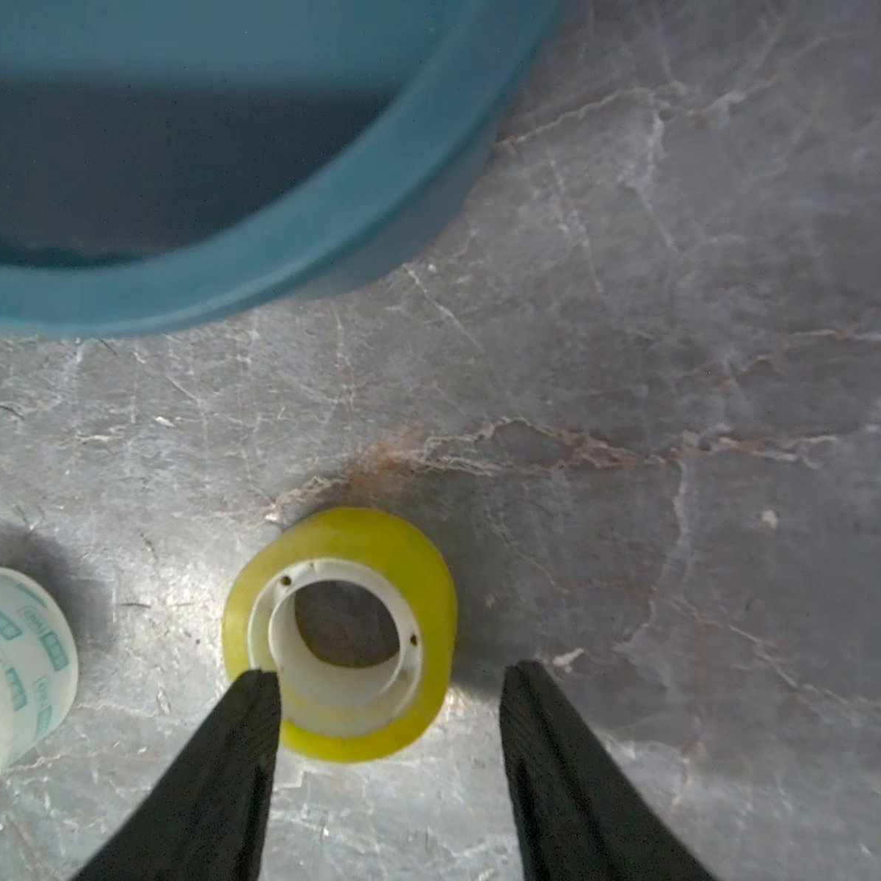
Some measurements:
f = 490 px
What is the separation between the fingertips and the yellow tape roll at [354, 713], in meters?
0.009 meters.
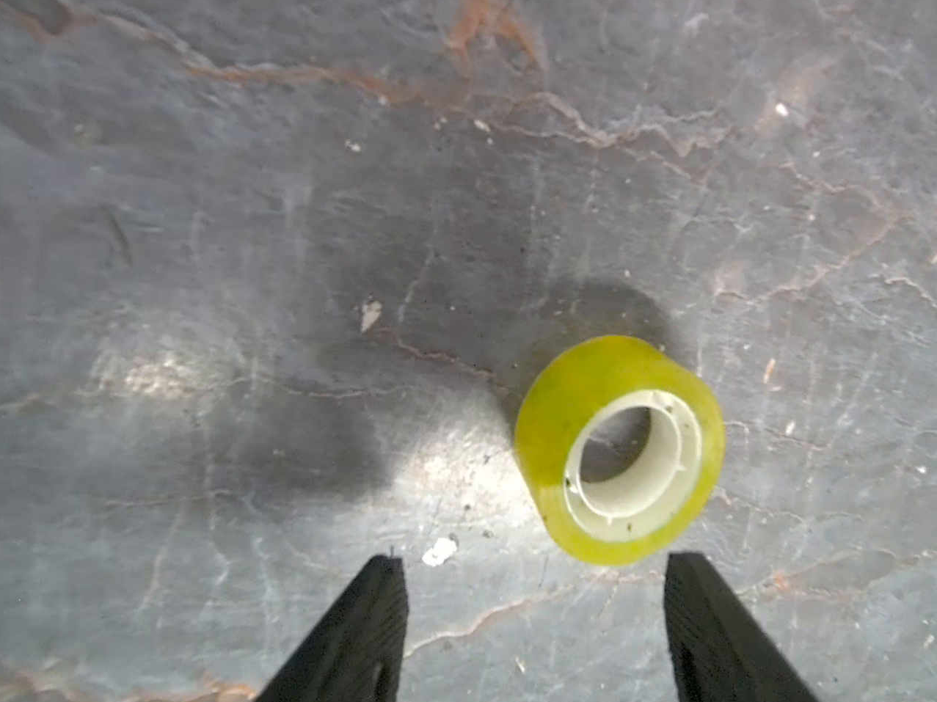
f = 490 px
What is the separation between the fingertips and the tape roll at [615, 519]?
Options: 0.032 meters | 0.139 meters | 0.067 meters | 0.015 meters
0.032 meters
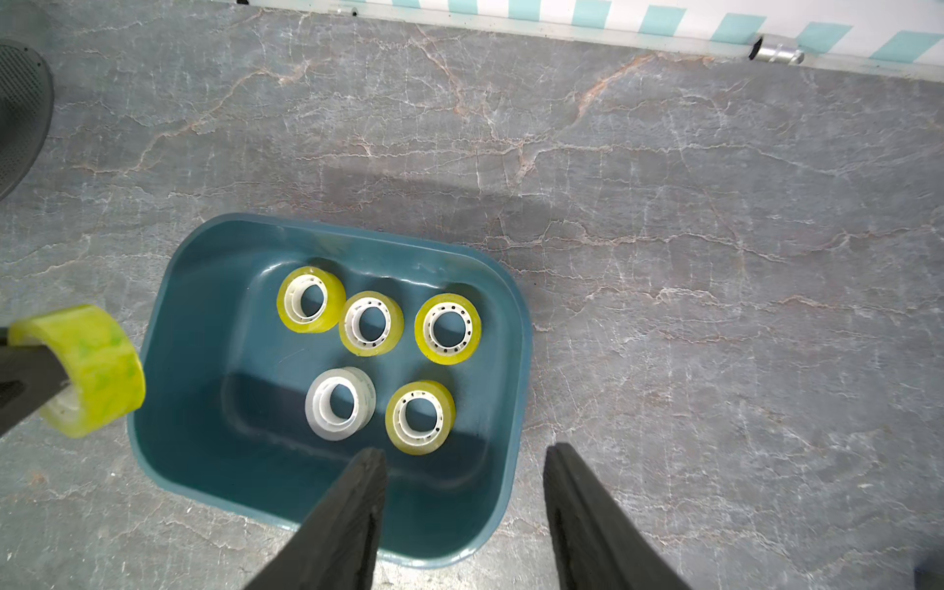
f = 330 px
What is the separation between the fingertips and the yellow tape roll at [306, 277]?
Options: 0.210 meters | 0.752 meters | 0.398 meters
0.210 meters
